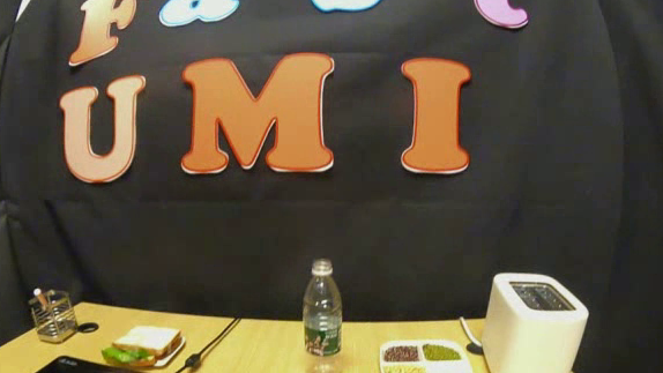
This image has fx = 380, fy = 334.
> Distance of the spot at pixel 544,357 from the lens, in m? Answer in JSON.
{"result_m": 0.400}
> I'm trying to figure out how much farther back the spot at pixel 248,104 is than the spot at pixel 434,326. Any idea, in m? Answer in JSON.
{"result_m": 0.128}
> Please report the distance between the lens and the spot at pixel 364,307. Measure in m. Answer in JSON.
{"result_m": 0.828}
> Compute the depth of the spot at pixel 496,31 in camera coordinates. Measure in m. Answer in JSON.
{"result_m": 0.790}
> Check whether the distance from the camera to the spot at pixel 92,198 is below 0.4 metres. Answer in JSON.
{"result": false}
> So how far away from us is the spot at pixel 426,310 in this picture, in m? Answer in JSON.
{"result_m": 0.818}
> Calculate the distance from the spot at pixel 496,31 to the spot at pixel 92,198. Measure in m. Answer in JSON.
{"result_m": 1.136}
